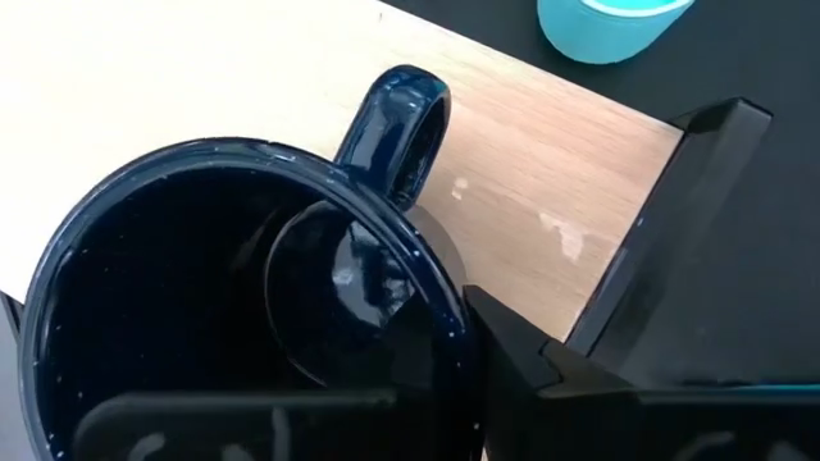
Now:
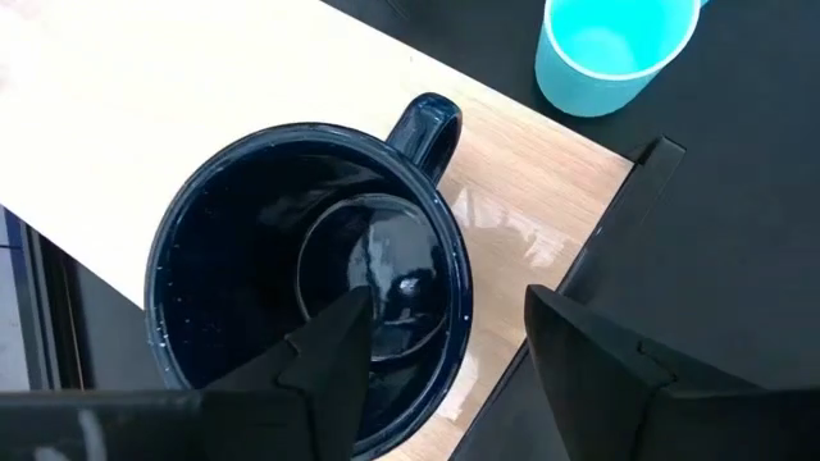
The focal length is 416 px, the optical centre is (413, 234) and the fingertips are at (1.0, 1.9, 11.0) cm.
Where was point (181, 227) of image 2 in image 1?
[56, 307]
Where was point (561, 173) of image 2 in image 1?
[585, 152]
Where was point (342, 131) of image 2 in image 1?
[268, 148]
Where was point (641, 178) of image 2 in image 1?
[706, 156]
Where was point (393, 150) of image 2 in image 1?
[345, 173]
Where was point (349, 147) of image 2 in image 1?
[277, 174]
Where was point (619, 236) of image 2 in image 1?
[678, 231]
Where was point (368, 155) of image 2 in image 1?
[307, 184]
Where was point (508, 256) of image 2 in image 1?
[523, 263]
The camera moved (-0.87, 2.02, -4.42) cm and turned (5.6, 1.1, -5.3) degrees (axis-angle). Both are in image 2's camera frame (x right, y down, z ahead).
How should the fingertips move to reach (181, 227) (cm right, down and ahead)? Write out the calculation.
In image 1: (56, 307)
Lens distortion: small
Without the rotation = (56, 307) rotated by (-5.6, -1.1, 5.3) degrees = (28, 316)
Disparity in x = 28 - 181 = -153 px
Pixels from centre = 28 - 413 = -385 px
Depth = (focal length · move right - pixels from centre · move ahead) / disparity = (416 · (-0.87) - (-385) · (-4.42)) / (-153) = (-361.92 - 1701.7) / (-153) = -2063.62 / (-153) = 13.5 cm
Right of the camera = (x - centre x) · depth / focal length = (181 - 413) · 13.5 / 416 = -7.5 cm
Down from the camera = (y - centre y) · depth / focal length = (227 - 234) · 13.5 / 416 = -0.2 cm
Offset = (right, down, depth) - fingertips = (-7.5, -0.2, 13.5) - (1.0, 1.9, 11.0) = (-8.5, -2.1, 2.5) cm
Between the fingers? no
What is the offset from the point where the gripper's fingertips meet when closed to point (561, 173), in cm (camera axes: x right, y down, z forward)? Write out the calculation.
In image 1: (585, 152)
Lens distortion: small
Without the rotation = (585, 152) rotated by (-5.6, -1.1, 5.3) degrees = (578, 209)
Disparity in y = 209 - 173 = 36 px
Pixels from centre = 209 - 234 = -25 px
Depth = (focal length · move down - pixels from centre · move ahead) / disparity = (416 · 2.02 - (-25) · (-4.42)) / 36 = (840.32 - 110.5) / 36 = 729.82 / 36 = 20.3 cm
Right of the camera = (x - centre x) · depth / focal length = (561 - 413) · 20.3 / 416 = 7.2 cm
Down from the camera = (y - centre y) · depth / focal length = (173 - 234) · 20.3 / 416 = -3.0 cm
Offset = (right, down, depth) - fingertips = (7.2, -3.0, 20.3) - (1.0, 1.9, 11.0) = (6.2, -4.9, 9.3) cm
Between the fingers? no
